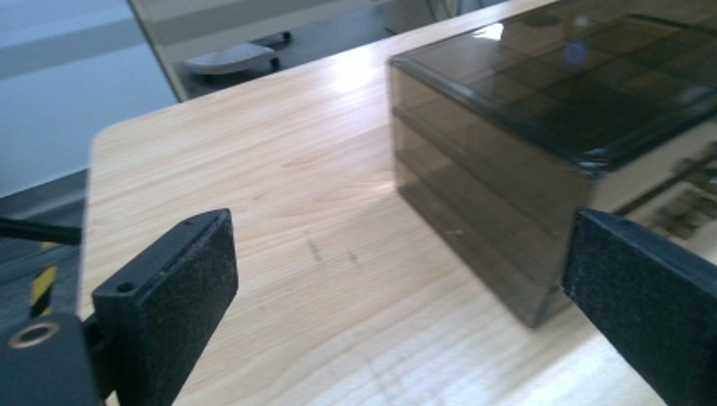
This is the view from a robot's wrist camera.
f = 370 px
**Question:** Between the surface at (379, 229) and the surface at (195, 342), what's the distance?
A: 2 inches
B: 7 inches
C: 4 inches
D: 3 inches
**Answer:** B

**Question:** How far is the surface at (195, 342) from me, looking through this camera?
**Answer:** 3 inches.

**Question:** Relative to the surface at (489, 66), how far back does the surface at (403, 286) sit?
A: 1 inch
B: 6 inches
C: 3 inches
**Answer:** A

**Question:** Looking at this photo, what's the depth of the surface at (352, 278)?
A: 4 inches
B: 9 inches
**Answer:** B

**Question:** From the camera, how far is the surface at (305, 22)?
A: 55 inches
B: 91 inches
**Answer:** A

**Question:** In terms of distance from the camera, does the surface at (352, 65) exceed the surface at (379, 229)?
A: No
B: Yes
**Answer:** B

